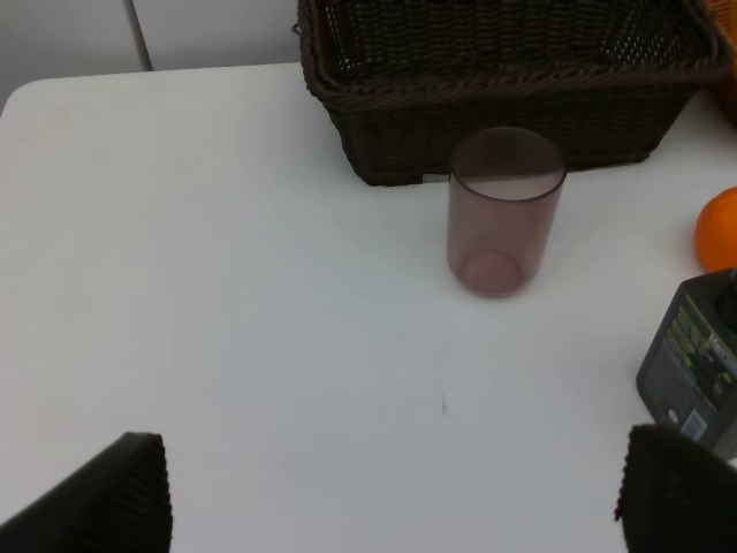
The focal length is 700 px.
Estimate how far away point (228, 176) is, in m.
0.57
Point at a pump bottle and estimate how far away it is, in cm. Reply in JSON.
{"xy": [697, 369], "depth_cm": 36.1}
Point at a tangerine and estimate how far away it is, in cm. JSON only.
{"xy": [721, 227], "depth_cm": 47.0}
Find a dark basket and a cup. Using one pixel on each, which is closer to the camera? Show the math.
Dark basket: pixel (507, 81), depth ≈ 47.1 cm
Cup: pixel (504, 213), depth ≈ 40.8 cm
Compare the depths: 40.8 < 47.1
Answer: cup
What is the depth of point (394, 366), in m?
0.45
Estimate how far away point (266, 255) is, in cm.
51.4
